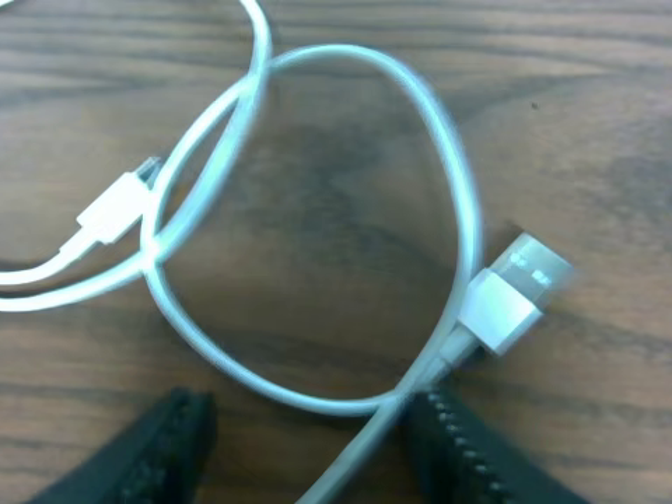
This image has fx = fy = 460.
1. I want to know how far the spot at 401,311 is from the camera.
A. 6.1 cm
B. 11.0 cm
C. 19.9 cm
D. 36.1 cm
B
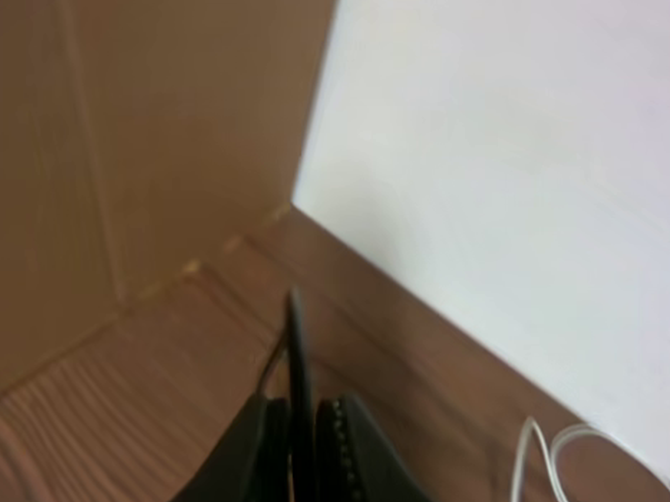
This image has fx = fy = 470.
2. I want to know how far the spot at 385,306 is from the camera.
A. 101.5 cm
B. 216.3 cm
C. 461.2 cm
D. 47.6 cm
D
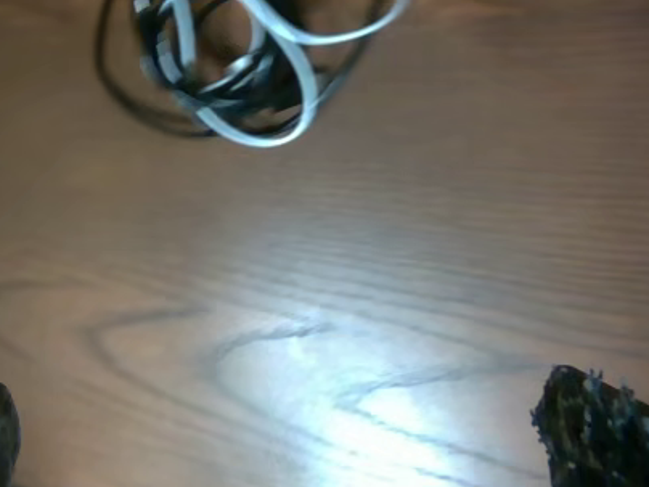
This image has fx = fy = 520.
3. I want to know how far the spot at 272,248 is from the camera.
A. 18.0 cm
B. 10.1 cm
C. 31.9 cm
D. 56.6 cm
C
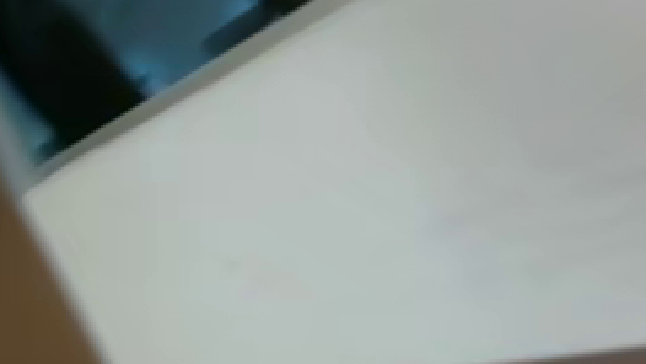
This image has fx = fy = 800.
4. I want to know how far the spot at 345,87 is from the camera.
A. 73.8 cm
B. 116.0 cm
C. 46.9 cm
A
